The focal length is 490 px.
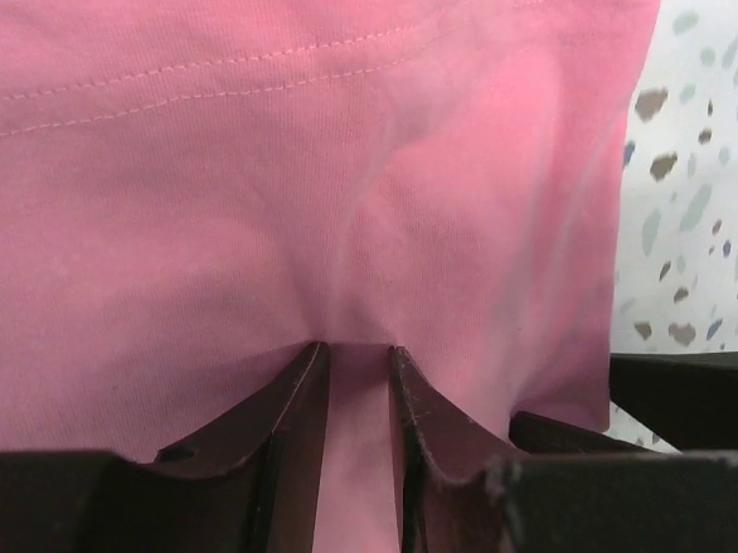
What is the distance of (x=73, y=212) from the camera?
0.389ft

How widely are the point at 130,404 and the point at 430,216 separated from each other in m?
0.104

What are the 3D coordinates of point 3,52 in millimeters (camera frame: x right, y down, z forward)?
(-73, -45, 99)

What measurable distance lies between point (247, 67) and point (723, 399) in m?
0.193

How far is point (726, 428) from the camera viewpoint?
174 mm

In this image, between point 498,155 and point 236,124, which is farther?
point 498,155

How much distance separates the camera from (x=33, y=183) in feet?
0.370

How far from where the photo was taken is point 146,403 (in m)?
0.137

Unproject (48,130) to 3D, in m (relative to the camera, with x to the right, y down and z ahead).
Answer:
(-0.071, -0.032, 0.110)

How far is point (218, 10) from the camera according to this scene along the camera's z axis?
117 millimetres

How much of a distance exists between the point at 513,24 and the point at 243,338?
134mm

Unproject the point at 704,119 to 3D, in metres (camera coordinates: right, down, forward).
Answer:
(0.153, -0.072, 0.217)

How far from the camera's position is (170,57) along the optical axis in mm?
117

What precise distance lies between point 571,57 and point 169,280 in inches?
6.10

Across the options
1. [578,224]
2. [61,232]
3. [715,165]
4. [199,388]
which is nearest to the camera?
[61,232]

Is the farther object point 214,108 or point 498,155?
point 498,155

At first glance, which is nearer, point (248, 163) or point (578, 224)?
point (248, 163)

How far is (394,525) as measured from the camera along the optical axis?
0.606ft

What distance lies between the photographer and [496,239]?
172 mm

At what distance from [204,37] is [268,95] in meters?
0.021

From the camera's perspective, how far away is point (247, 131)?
131 mm

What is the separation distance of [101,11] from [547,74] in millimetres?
140

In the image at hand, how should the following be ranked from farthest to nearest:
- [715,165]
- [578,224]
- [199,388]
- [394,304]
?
[715,165]
[578,224]
[394,304]
[199,388]
